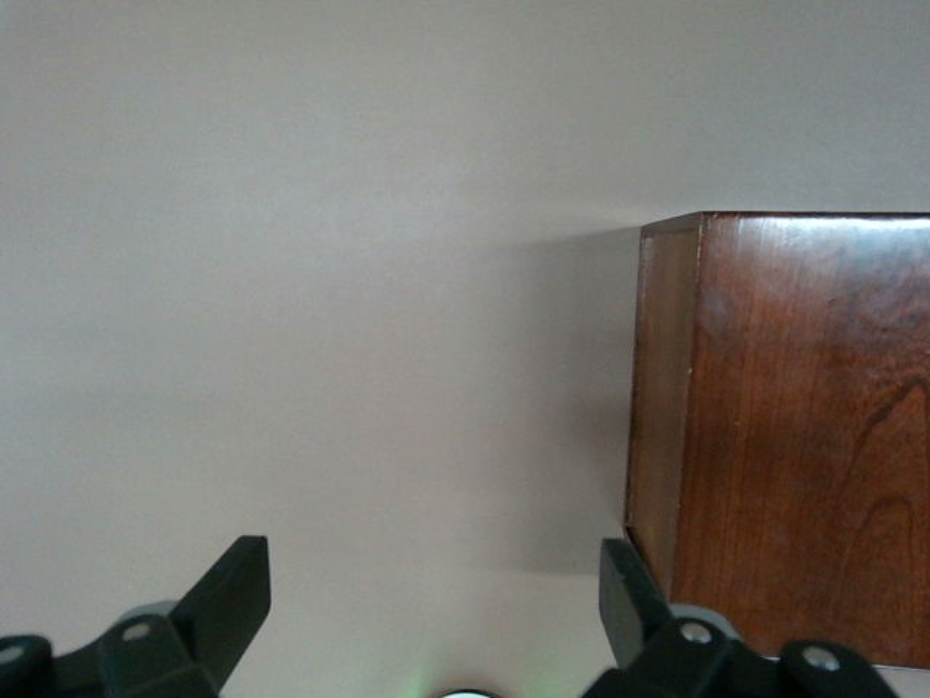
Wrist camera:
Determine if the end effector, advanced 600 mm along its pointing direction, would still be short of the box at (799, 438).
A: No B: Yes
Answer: A
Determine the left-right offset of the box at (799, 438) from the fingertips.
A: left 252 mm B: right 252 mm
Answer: B
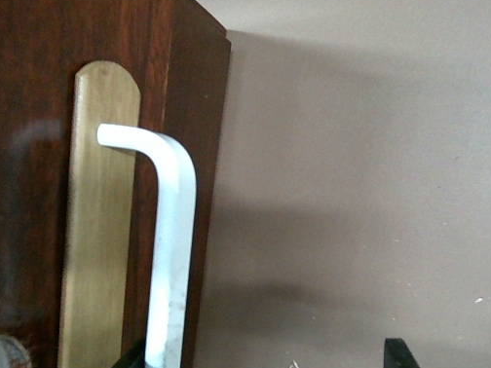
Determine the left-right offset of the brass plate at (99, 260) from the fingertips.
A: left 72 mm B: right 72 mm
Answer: A
